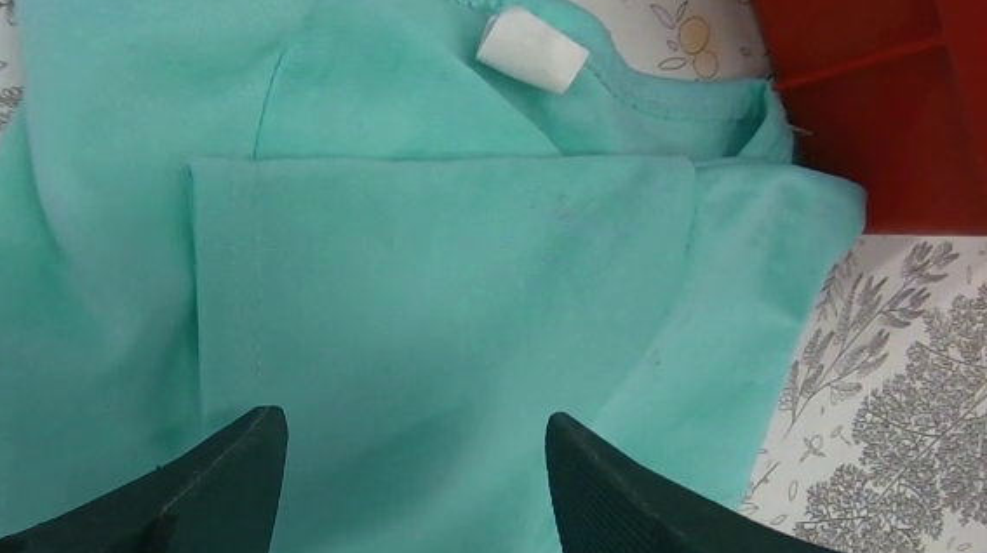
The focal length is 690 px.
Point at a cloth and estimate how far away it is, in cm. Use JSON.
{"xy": [261, 190], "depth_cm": 16.3}
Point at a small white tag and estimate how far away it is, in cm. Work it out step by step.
Pixel: (524, 47)
Endpoints: (486, 27), (576, 72)
Apparent span = √((576 − 486)² + (72 − 27)²) = 101 px
Physical span ≈ 2.6 cm
Distance = focal length × physical span / apparent span = 690 × 2.6 / 101 = 17.8 cm
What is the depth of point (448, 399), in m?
0.181
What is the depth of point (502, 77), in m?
0.189
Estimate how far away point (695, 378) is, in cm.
21.3
